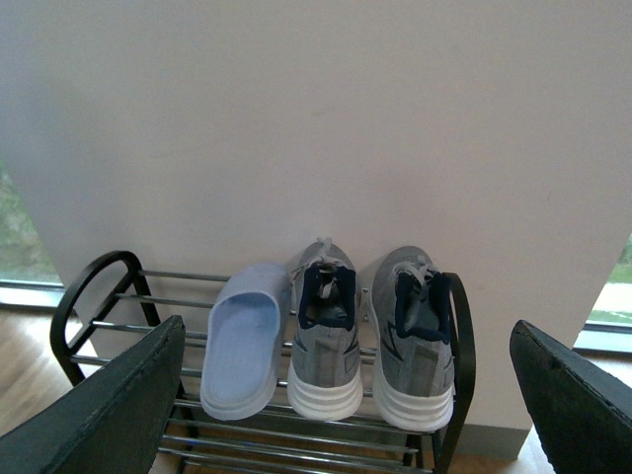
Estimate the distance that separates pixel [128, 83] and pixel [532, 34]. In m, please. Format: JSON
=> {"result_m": 0.48}
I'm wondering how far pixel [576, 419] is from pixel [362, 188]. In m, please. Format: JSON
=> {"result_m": 0.47}
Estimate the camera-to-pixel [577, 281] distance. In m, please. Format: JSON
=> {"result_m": 0.57}
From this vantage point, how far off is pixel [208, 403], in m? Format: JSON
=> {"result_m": 0.43}
